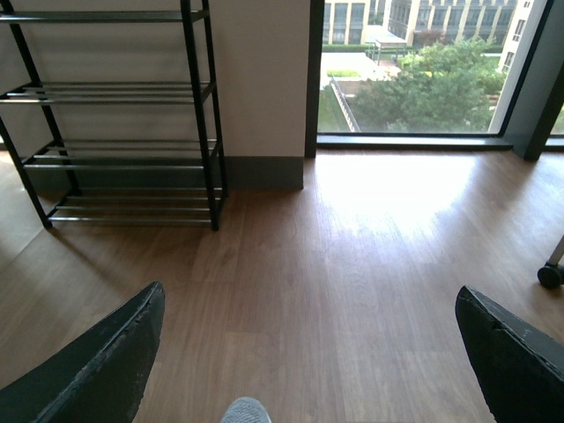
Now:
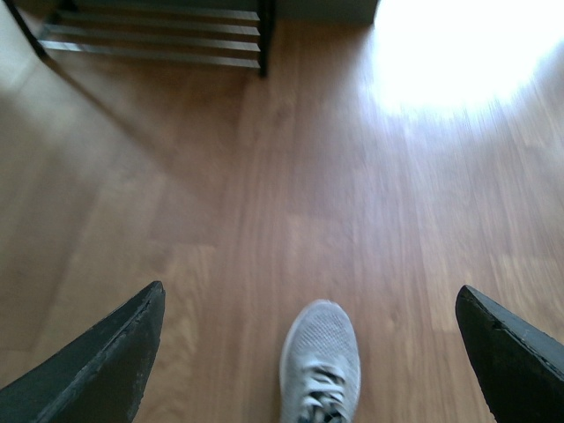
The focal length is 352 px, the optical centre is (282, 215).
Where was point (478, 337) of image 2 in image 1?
on the gripper
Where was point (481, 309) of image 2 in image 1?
on the gripper
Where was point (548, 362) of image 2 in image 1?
on the gripper
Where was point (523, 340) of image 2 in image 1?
on the gripper
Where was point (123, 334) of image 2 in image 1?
on the gripper
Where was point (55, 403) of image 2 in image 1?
on the gripper
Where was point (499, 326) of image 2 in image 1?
on the gripper
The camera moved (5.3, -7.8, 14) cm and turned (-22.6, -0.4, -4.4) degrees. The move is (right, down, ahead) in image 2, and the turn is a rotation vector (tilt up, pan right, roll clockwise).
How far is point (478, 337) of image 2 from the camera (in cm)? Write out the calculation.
Same point in image 1: it moves with the camera, so can't triangulate
Depth ≈ 8.8 cm
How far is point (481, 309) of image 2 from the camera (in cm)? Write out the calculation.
Same point in image 1: it moves with the camera, so can't triangulate
Depth ≈ 8.7 cm
